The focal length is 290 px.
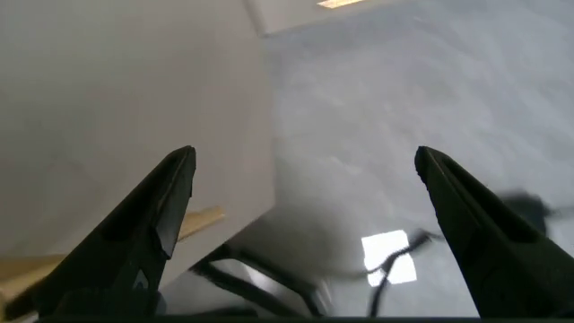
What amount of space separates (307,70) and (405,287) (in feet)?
1.96

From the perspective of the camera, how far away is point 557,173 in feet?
2.25

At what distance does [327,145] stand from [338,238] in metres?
0.23

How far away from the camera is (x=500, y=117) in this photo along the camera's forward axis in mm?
707

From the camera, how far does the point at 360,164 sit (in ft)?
2.43

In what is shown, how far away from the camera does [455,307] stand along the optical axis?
0.70 meters

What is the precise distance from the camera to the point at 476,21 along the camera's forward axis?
737 mm

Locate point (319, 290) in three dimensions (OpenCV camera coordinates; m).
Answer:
(0.089, 0.324, 0.736)

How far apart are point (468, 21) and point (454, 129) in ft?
0.93

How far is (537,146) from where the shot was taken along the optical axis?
694 millimetres

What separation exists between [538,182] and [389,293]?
43.7 cm

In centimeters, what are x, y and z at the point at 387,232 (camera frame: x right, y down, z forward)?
(25.3, 17.7, 72.3)

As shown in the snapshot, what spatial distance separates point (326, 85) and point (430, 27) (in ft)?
0.99

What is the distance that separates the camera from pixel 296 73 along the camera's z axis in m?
0.78

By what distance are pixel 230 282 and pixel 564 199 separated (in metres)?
0.78

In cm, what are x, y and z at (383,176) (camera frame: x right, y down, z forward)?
(24.6, 3.8, 72.9)

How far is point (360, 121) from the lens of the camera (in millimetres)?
750

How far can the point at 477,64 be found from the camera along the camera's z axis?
727mm
